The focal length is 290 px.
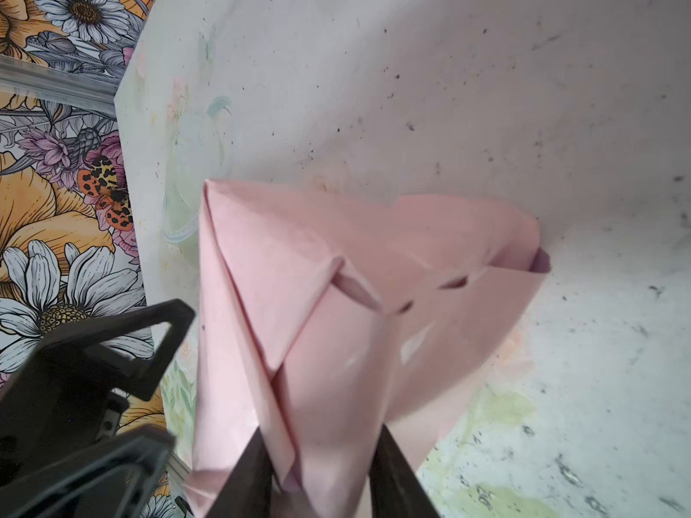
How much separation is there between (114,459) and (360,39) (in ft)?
0.811

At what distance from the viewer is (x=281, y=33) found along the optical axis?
250 millimetres

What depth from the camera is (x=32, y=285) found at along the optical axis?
0.490m

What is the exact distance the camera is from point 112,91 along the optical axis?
603mm

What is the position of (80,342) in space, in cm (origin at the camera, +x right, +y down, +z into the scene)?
(-14.4, 4.2, 14.3)

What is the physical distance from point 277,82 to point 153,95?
1.027 ft

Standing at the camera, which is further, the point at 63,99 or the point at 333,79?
the point at 63,99

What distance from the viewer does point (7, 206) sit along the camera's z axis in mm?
480

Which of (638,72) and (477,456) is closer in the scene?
(638,72)

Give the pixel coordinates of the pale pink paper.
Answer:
(319, 358)

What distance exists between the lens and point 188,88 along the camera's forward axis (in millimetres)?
364

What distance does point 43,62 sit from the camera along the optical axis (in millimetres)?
511

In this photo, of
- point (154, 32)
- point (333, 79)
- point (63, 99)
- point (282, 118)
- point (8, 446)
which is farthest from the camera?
point (63, 99)

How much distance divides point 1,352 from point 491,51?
30.52 inches

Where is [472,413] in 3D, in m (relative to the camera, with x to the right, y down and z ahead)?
(0.075, 0.087, 0.176)

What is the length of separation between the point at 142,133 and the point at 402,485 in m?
0.613

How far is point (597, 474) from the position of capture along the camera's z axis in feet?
0.468

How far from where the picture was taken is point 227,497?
0.192 feet
